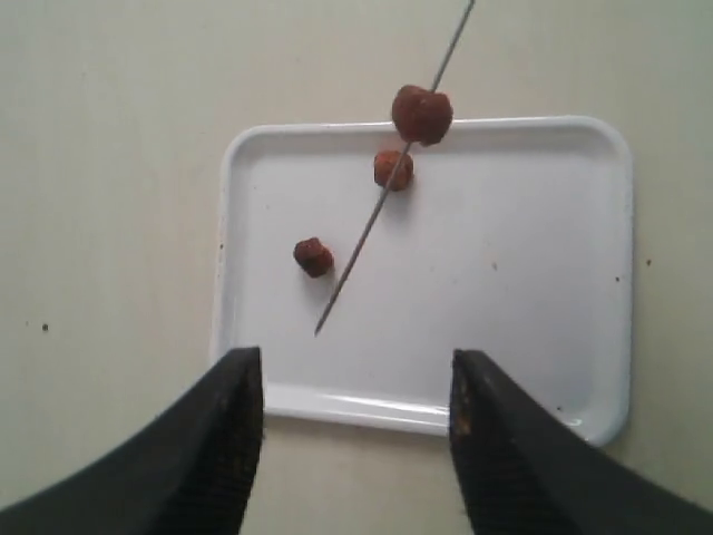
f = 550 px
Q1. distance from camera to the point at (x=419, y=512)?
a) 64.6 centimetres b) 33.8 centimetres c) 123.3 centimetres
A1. b

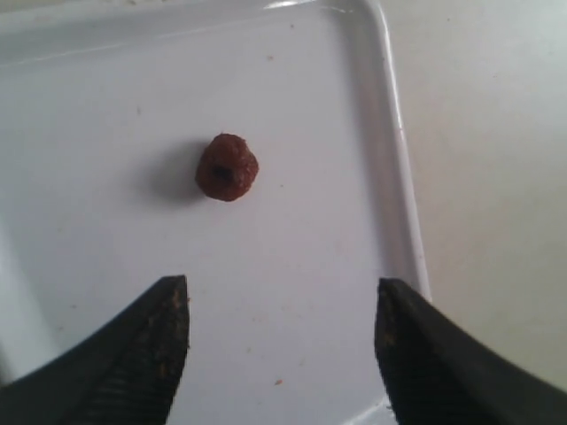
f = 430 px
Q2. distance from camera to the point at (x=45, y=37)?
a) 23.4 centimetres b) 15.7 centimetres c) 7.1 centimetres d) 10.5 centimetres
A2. b

